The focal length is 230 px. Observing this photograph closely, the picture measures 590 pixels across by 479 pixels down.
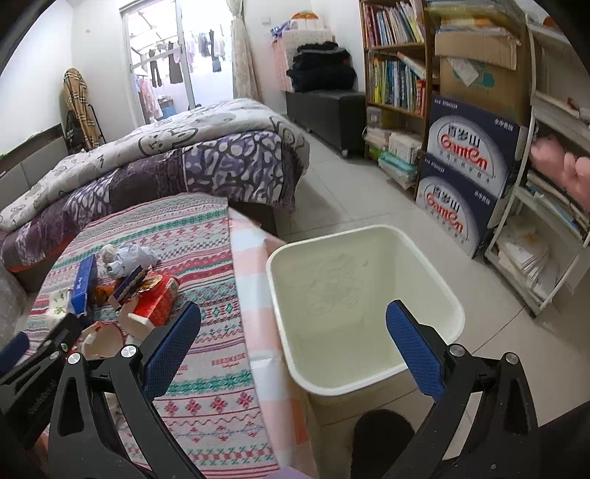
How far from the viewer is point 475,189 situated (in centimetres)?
52.7

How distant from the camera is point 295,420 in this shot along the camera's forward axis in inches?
6.88

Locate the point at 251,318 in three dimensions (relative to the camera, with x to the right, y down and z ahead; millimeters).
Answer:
(-51, 91, 252)

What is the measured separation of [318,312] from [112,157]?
791 millimetres

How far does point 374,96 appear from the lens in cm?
96.3

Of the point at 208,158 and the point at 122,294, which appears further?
the point at 208,158

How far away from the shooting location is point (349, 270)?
390mm

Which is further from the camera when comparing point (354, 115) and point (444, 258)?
point (354, 115)

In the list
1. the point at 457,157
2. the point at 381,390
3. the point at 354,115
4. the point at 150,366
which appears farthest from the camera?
the point at 354,115

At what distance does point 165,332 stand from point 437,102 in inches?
35.49

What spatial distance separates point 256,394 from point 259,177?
1.575 feet

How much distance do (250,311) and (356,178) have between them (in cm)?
98.1

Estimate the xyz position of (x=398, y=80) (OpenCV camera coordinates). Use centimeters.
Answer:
(47.7, -73.8, 77.5)

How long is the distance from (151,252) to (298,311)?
292mm

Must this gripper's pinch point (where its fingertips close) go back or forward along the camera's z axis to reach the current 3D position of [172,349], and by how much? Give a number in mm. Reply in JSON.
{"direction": "back", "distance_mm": 55}

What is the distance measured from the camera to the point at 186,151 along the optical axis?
1.789ft

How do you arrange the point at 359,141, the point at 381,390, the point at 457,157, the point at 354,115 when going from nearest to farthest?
the point at 381,390
the point at 457,157
the point at 354,115
the point at 359,141

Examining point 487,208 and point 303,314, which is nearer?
point 303,314

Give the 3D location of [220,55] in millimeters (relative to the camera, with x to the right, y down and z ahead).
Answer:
(-838, -2083, 1821)

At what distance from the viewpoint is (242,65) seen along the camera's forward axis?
1.775 meters

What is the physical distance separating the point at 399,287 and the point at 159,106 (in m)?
2.961

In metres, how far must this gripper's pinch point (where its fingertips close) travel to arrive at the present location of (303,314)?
0.331

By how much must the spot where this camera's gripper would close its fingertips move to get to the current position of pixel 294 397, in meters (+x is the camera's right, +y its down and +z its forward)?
(-0.002, 0.125, 0.065)

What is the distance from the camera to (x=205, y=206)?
1.527 ft

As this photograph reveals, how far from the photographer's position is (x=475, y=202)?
0.542 meters

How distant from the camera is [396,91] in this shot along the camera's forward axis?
82.7 cm

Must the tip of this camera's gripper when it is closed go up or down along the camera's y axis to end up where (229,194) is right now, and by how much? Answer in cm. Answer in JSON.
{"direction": "up", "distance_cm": 16.0}
